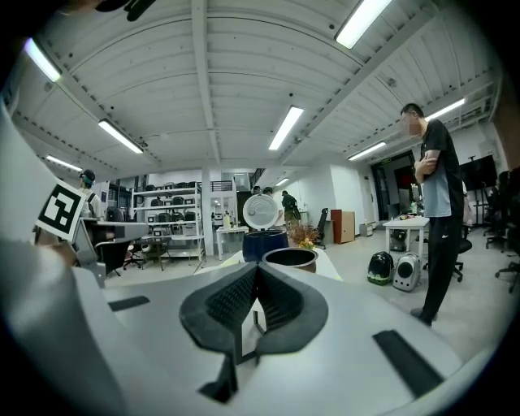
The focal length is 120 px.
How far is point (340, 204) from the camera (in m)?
3.286
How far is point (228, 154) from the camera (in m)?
3.402
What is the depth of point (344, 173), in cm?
346.9
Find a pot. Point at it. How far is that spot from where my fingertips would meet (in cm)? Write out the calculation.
Where the fingertips would meet: at (251, 261), depth ≈ 10.7 cm
Pot: at (258, 243), depth ≈ 61.6 cm
Ahead = object depth - fingertip depth = 61.6 - 10.7 = 50.9 cm
Right of the fingertips ≈ 0.6 cm
Down from the fingertips ≈ 15.3 cm
Straight-line distance = √(ahead² + right² + down²) = √(50.9² + 0.6² + 15.3²) = 53.2 cm
